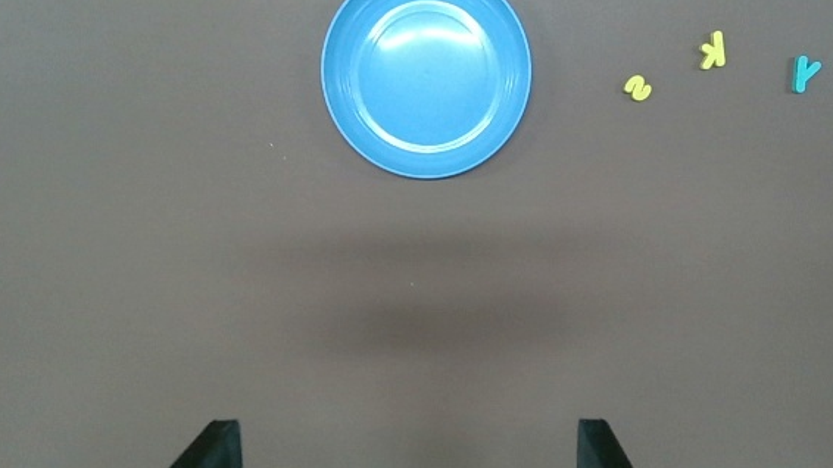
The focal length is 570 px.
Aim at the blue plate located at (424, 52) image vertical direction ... up
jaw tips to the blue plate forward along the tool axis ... 400 mm
